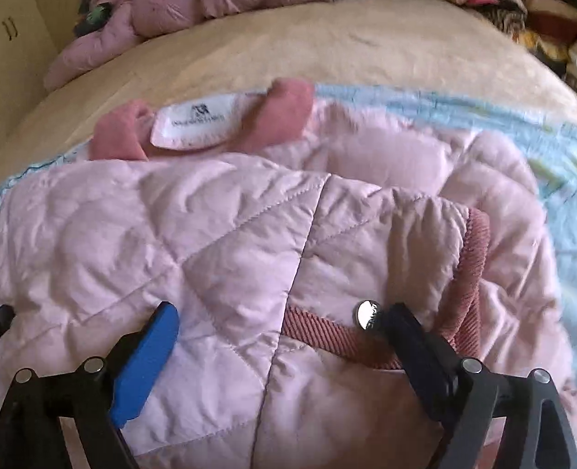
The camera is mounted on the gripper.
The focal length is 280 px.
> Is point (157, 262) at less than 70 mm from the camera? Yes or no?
no
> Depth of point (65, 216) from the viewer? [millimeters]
129 mm
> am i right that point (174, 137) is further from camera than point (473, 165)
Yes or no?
yes
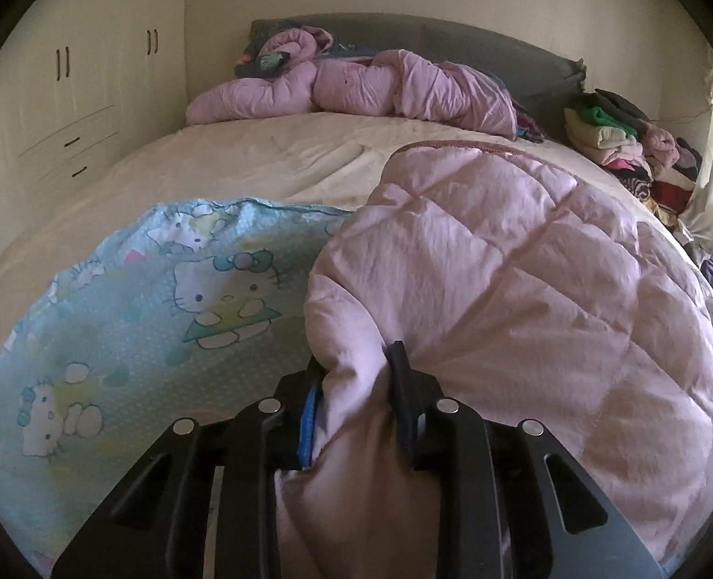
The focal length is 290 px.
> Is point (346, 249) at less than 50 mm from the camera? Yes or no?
no
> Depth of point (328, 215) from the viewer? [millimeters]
304 mm
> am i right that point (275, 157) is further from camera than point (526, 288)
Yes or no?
yes
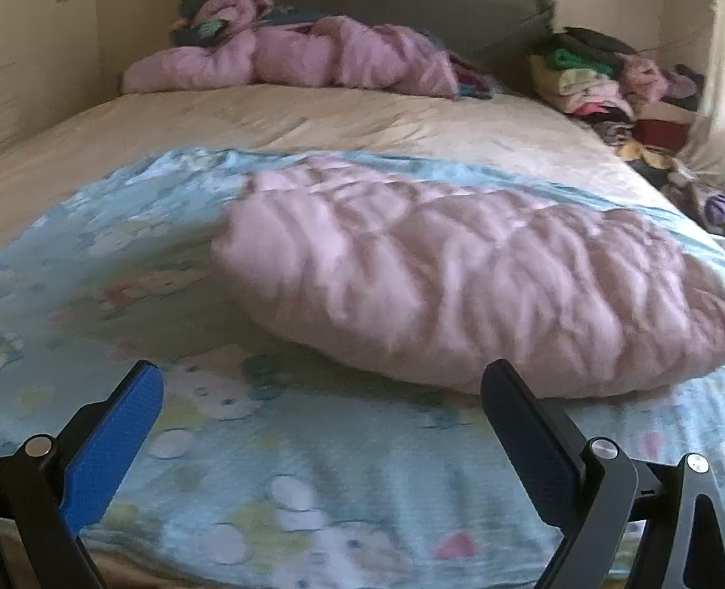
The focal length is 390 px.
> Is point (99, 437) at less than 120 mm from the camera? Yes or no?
yes
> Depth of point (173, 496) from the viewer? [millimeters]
205 mm
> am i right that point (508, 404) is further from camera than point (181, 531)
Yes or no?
no
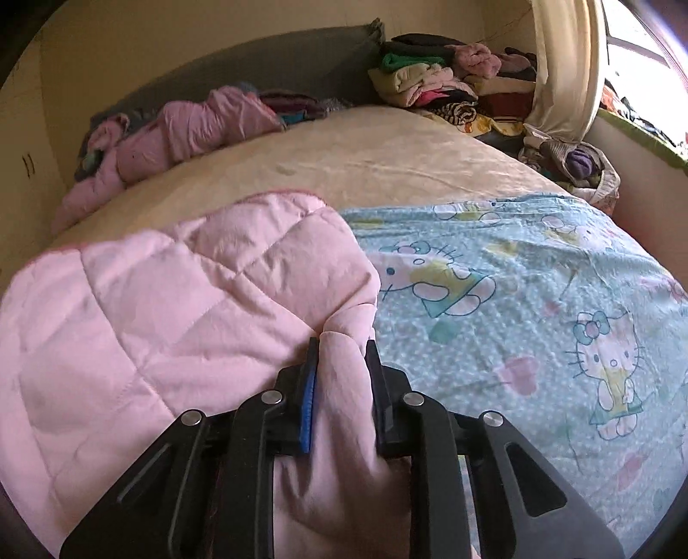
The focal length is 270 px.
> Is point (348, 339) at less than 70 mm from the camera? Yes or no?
no
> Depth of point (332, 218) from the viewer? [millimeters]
152 mm
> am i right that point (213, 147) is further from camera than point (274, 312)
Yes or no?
yes
